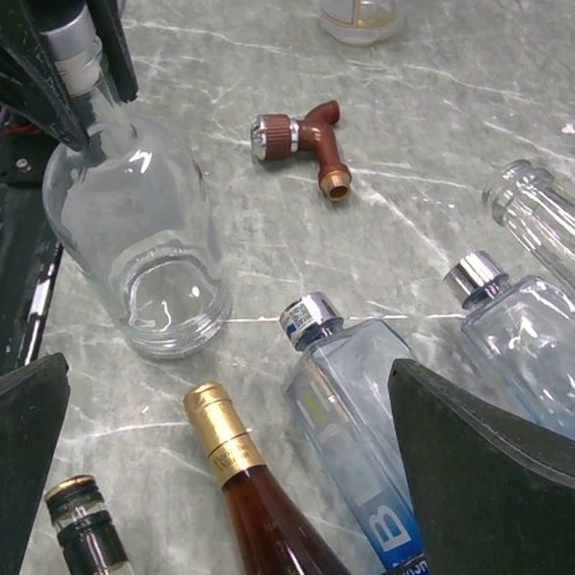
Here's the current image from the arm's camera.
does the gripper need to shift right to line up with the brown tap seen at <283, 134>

Yep.

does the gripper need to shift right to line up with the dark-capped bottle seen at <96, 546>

Nope.

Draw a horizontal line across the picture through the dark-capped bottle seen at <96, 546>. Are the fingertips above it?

Yep.

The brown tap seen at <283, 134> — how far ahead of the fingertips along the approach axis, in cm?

32.6

